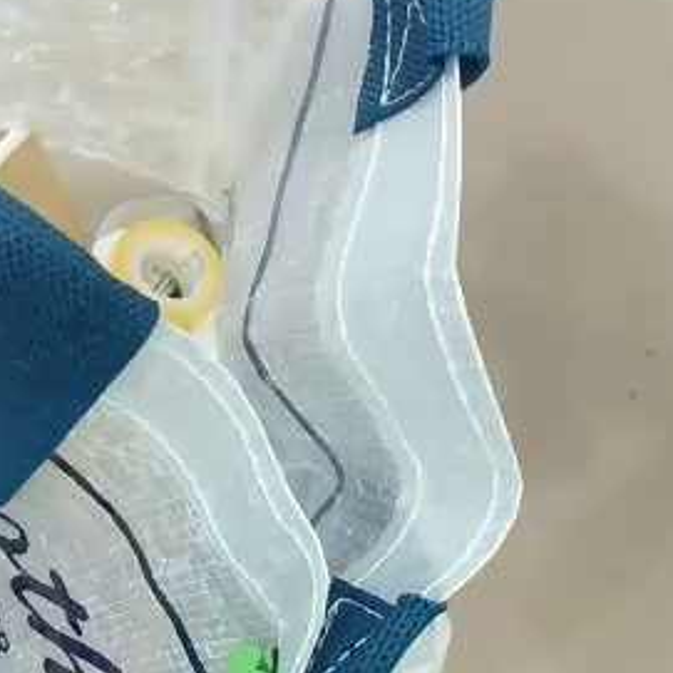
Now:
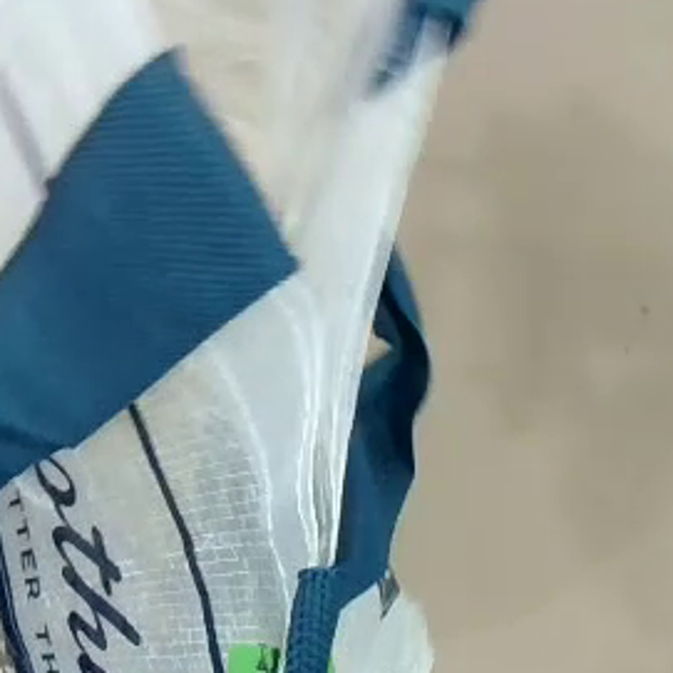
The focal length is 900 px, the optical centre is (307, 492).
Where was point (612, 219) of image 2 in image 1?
[614, 260]
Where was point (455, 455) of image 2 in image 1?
hidden
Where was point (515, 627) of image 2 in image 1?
out of view
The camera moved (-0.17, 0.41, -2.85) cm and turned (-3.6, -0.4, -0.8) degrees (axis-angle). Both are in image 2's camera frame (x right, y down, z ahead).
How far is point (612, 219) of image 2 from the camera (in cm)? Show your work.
Same point in image 1: (614, 260)
Lens distortion: too large to triangulate
Depth by eye ≈ 46.9 cm
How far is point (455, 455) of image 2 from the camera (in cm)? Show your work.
Same point in image 1: hidden, so can't triangulate
Depth by eye ≈ 46.1 cm
